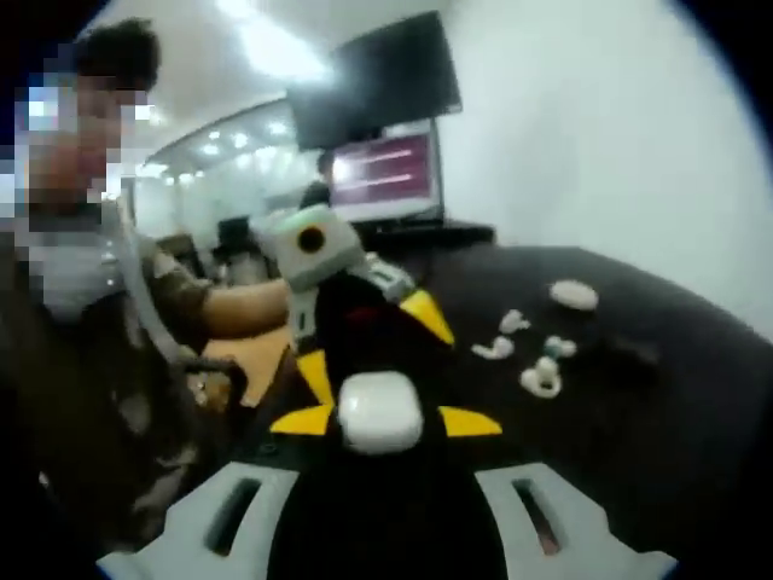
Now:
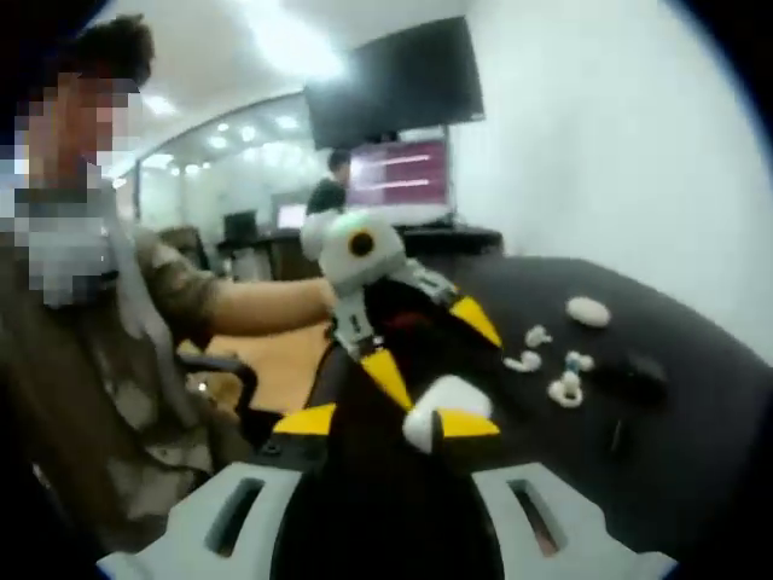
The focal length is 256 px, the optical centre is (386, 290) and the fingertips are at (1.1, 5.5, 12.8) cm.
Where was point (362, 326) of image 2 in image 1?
[307, 324]
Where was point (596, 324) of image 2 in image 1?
[582, 308]
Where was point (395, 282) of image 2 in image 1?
[353, 276]
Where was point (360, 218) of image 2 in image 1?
[310, 213]
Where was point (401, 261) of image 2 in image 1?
[358, 256]
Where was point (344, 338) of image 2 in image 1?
[291, 336]
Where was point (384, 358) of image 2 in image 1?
[318, 356]
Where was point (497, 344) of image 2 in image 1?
[444, 339]
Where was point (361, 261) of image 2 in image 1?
[312, 257]
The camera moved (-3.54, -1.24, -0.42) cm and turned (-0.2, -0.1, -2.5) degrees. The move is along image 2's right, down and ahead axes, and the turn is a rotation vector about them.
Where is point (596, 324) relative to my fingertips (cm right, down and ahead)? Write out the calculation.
Same point in image 1: (582, 308)
Lens distortion: too large to triangulate
Depth by eye ≈ 23.1 cm
Right of the camera ≈ 25.3 cm
Down from the camera ≈ 4.1 cm
From the fingertips = (right, down, depth) - fingertips = (25.3, 4.1, 23.1) - (1.1, 5.5, 12.8) = (24.2, -1.4, 10.3) cm
Between the fingers? no
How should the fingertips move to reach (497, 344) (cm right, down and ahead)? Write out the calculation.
Same point in image 1: (444, 339)
Lens distortion: too large to triangulate
Depth by eye ≈ 16.6 cm
Right of the camera ≈ 7.8 cm
Down from the camera ≈ 3.9 cm
From the fingertips = (right, down, depth) - fingertips = (7.8, 3.9, 16.6) - (1.1, 5.5, 12.8) = (6.7, -1.6, 3.8) cm
Between the fingers? no
